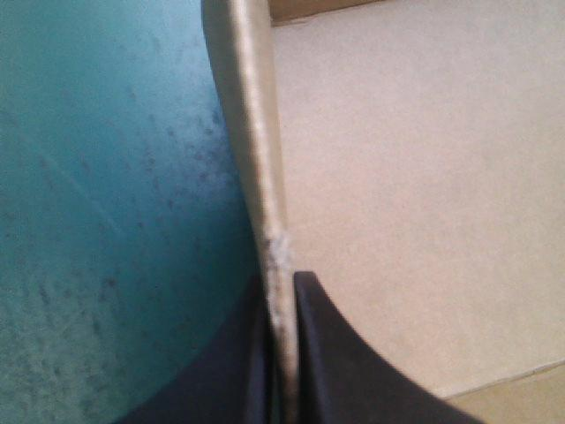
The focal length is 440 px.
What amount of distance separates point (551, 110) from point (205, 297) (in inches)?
7.08

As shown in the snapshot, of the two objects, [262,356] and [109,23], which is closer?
[262,356]

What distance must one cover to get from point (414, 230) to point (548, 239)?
0.211 feet

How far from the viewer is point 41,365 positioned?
0.186 metres

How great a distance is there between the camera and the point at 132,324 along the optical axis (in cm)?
19.0

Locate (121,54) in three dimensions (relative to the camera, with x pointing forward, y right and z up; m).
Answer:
(0.192, -0.069, 0.059)

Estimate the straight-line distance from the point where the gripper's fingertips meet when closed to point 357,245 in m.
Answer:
0.080

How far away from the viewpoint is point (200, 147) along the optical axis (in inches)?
7.68

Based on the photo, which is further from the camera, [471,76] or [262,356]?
[471,76]

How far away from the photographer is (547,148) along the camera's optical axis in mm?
204

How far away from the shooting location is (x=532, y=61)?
203 mm

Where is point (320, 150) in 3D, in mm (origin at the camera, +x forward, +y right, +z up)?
(191, 18, 17)

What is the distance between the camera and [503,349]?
0.662ft

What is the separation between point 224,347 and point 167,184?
123 mm

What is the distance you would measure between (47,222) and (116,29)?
8.8 cm

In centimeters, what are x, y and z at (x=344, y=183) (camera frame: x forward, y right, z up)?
(19.2, 2.9, 0.3)

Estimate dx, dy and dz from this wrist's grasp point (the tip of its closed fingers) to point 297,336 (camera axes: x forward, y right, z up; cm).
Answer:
(-2.6, 0.2, 0.0)

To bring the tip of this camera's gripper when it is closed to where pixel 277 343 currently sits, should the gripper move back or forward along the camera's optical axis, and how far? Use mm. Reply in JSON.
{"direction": "back", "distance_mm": 30}

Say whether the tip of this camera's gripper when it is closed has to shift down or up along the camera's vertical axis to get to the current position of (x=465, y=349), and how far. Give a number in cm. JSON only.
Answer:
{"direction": "down", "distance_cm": 4.0}

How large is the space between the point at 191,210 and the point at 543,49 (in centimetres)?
17.8

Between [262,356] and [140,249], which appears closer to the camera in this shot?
[262,356]

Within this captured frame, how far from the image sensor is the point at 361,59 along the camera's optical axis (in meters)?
0.193

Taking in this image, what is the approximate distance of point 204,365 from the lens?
0.075 m

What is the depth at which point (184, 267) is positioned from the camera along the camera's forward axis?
0.633 feet

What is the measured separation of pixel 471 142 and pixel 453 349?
94 mm
